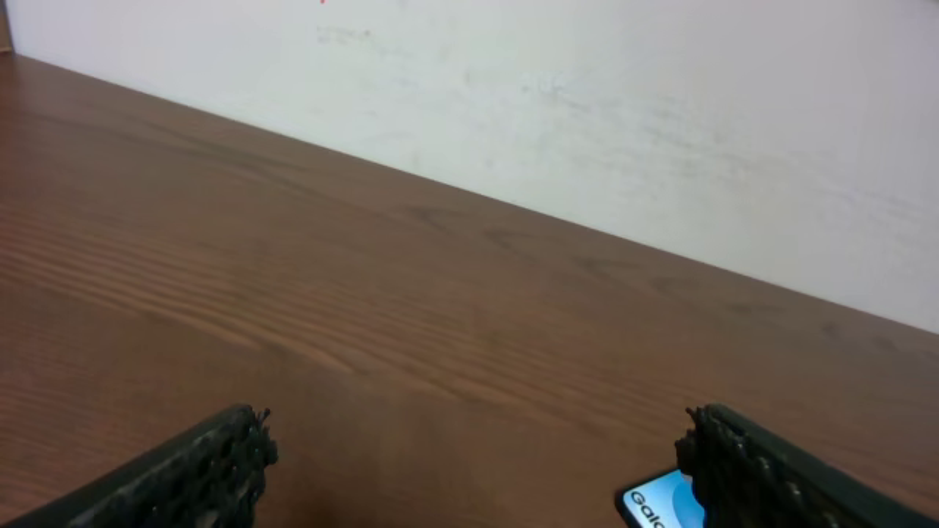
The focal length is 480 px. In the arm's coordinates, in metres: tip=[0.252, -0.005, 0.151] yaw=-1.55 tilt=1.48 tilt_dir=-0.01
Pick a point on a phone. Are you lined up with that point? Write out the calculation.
Phone: pixel (663, 503)
Where the gripper would land if it went straight down: below the picture
Gap right in the picture ≈ 0.172 m
Gap up in the picture ≈ 0.107 m
Picture right, in the arm's axes = (cos(yaw), sin(yaw)) = (cos(-1.55), sin(-1.55)) = (0.021, -1.000)
Picture up, in the arm's axes = (-sin(yaw), cos(yaw)) = (1.000, 0.021)
Move = gap right × picture right + gap up × picture up = 0.172 × (0.021, -1.000) + 0.107 × (1.000, 0.021) = (0.111, -0.170) m
Goal = tip + move = (0.252, -0.005) + (0.111, -0.170) = (0.363, -0.175) m
Distance to move = √(0.111² + (-0.170)²) = 0.203 m
Lined up (within 0.02 m)? 0.203 ≥ 0.02, so no
